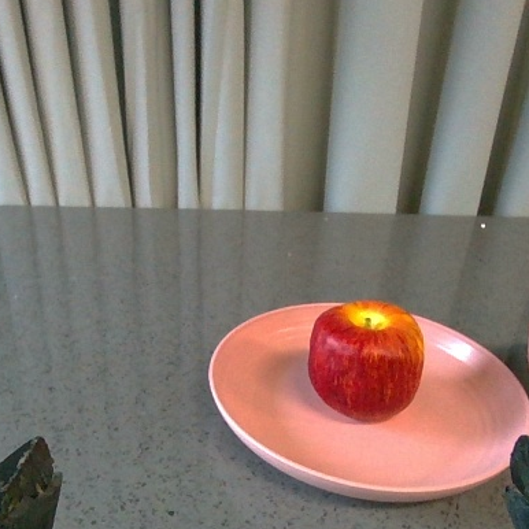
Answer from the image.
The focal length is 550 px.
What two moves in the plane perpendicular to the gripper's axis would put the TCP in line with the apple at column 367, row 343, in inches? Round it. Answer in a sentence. The in-plane displacement from the gripper axis to the apple at column 367, row 343 amounts to 3 in to the right and 4 in down.
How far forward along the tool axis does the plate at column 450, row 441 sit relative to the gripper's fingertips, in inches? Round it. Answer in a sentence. The plate at column 450, row 441 lies ahead of the gripper tips, along the gripper axis, by 7 in.
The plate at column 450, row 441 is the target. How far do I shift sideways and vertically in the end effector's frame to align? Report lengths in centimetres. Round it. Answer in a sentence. To center the plate at column 450, row 441 on the tool axis, the gripper moves 13 cm to the right and 15 cm down.
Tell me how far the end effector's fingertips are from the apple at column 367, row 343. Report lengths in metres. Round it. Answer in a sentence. The distance from the fingertips to the apple at column 367, row 343 is 0.22 m.
